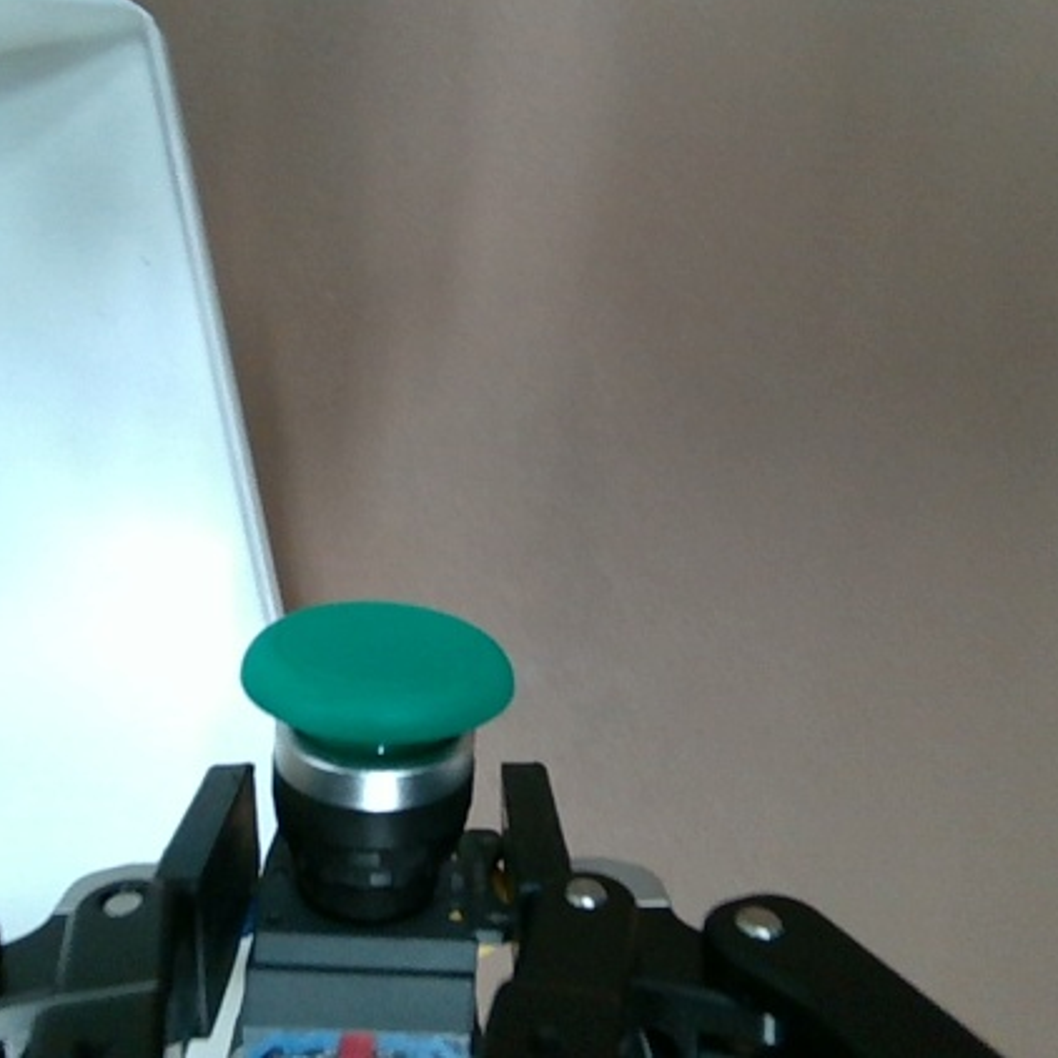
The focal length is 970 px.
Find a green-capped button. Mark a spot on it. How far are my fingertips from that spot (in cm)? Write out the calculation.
Where the fingertips would meet: at (375, 813), depth ≈ 16.4 cm
Green-capped button: at (347, 670), depth ≈ 13.1 cm
Forward = object depth − fingertip depth = 13.1 − 16.4 = -3.3 cm
Right of the fingertips ≈ -0.2 cm
Down from the fingertips ≈ -3.1 cm
Distance = √(forward² + right² + down²) = √((-3.3)² + (-0.2)² + (-3.1)²) = 4.5 cm
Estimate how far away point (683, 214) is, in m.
0.33
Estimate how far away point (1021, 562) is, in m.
0.35
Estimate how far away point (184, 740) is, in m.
0.28
